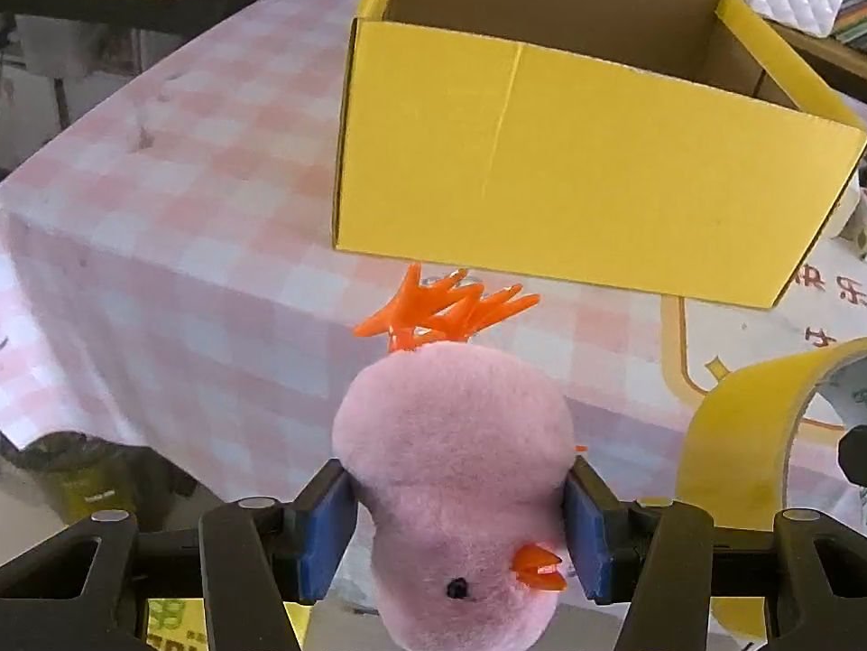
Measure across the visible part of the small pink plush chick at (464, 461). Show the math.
True size ≈ 4.6 cm
Edge pixels: (342, 461), (572, 461)
Apparent size = 572 - 342 = 230 px
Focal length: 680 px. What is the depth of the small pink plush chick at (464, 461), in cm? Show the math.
Distance from the camera = focal length · true size / apparent size = 680 · 4.6 / 230 = 13.6 cm
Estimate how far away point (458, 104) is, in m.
0.261
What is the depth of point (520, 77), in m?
0.253
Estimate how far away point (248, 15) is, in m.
0.505
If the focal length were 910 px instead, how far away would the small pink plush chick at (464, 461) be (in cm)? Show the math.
Distance from the camera = focal length · true size / apparent size = 910 · 4.6 / 230 = 18.2 cm
